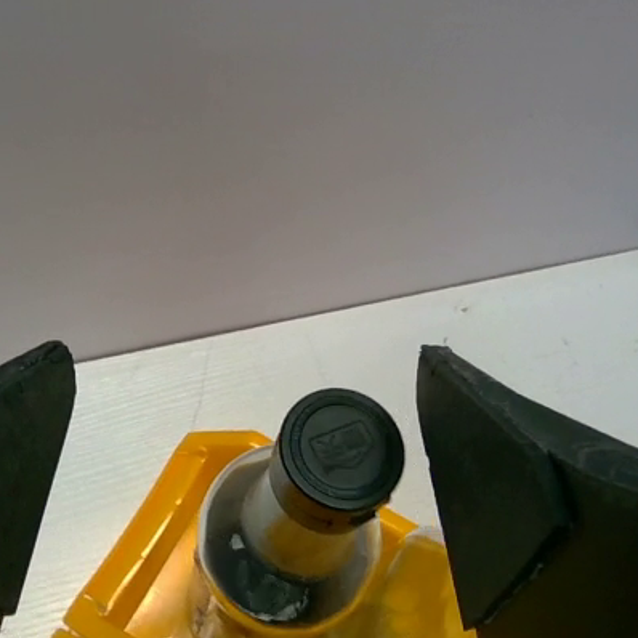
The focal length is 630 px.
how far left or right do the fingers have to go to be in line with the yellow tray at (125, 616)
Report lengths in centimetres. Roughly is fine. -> About 6 centimetres to the left, I think.
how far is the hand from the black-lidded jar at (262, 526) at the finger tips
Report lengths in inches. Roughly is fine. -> Approximately 3 inches.
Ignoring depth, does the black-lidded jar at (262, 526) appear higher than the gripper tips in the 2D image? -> No.
